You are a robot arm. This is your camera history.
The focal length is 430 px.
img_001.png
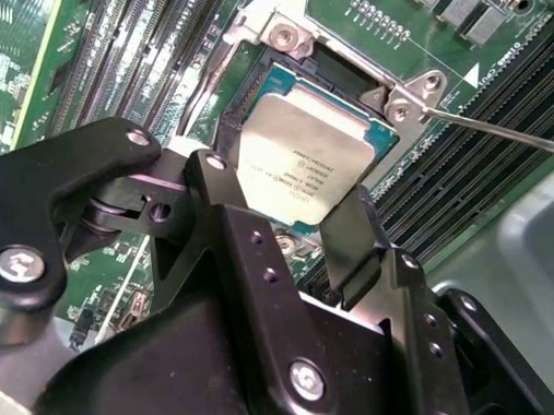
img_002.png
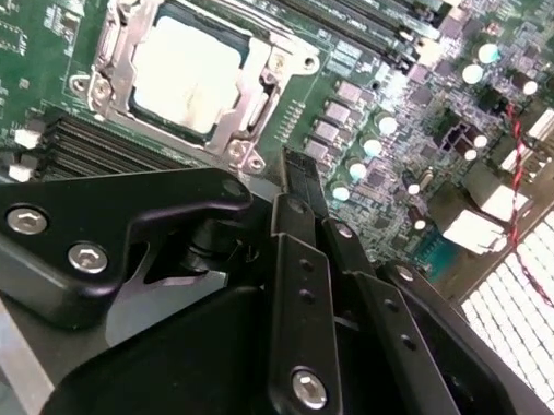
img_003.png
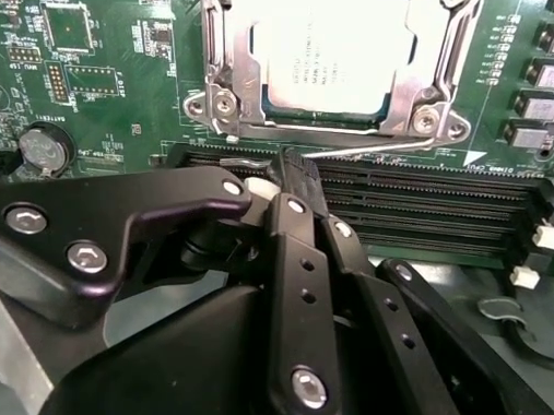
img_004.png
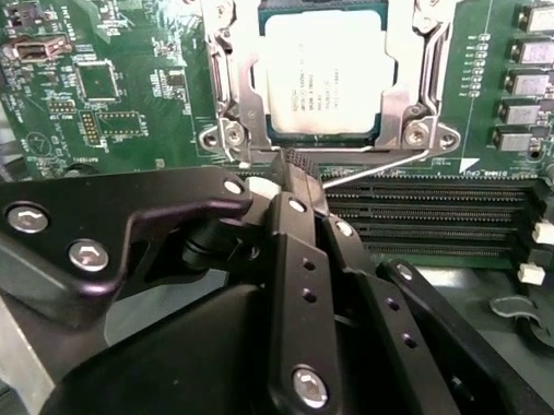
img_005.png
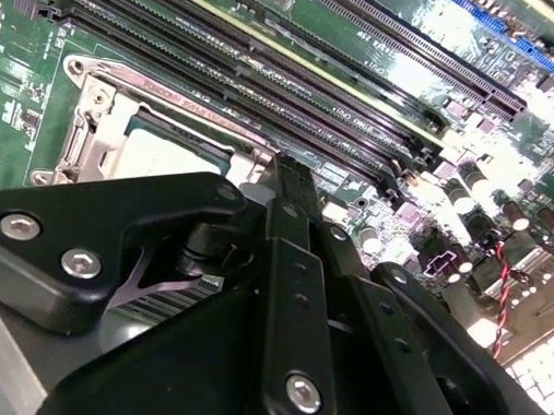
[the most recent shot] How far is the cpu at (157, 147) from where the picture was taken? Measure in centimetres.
about 16.6 centimeters
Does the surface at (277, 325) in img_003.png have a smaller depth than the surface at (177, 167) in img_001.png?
yes
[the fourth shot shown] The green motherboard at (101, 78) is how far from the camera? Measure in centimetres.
about 17.4 centimeters
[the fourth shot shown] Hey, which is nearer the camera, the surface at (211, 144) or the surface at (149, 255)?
the surface at (149, 255)
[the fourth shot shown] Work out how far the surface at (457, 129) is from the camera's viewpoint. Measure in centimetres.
about 16.5 centimeters
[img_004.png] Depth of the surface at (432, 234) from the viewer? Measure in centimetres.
about 18.8 centimeters
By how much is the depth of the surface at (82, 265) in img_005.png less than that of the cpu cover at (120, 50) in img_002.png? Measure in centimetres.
11.8 centimeters
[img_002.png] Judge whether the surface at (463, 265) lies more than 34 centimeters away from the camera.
no
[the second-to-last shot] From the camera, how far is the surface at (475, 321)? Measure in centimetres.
about 18.4 centimeters
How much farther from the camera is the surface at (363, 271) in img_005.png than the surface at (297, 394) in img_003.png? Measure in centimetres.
5.4 centimeters
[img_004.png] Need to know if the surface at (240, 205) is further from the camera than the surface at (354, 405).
yes
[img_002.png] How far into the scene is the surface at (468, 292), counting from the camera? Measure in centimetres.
about 21.5 centimeters
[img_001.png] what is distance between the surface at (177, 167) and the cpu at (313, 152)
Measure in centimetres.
about 5.1 centimeters
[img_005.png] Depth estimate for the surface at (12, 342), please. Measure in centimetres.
about 6.4 centimeters
